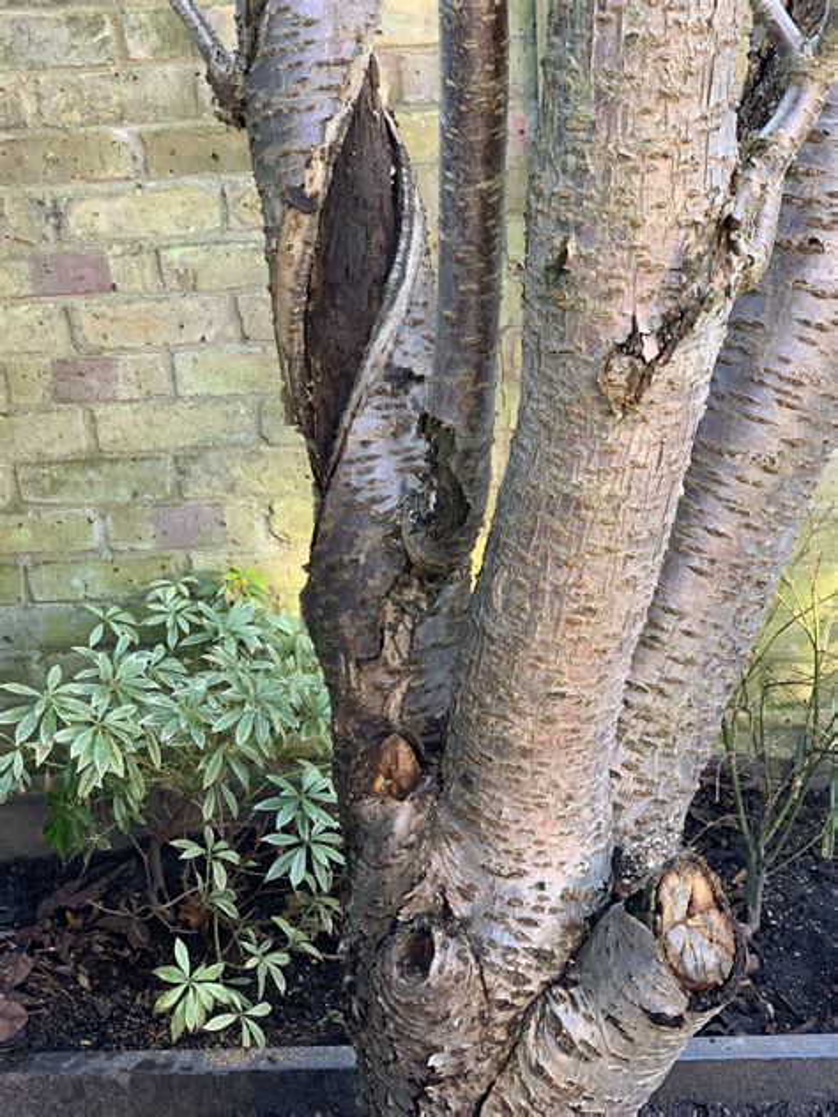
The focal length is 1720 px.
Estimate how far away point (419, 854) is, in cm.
152.2
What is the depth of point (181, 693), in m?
2.137
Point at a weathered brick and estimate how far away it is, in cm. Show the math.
Location: (151, 322)
Opposite edges: (71, 324), (230, 319)
Span in the image = √((230 - 71)² + (324 - 319)²) = 159 px
Physical span ≈ 21.5 cm
Distance = focal length · physical span / span in the image = 1720 · 21.5 / 159 = 232.6 cm
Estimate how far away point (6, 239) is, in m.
2.277
